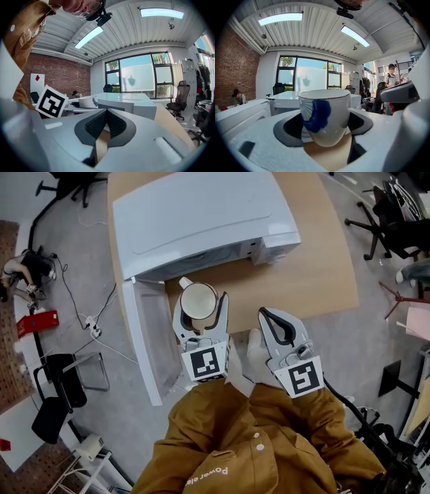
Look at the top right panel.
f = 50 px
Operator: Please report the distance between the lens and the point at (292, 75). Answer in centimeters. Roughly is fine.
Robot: 218 cm from the camera.
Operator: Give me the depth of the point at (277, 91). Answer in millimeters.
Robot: 1518 mm from the camera.
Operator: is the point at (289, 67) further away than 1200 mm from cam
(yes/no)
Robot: Yes.
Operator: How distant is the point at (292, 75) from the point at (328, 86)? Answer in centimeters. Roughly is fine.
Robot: They're about 189 cm apart.
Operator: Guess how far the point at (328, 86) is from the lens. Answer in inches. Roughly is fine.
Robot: Somewhere near 107 in.
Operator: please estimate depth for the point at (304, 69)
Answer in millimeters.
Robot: Depth: 2397 mm.
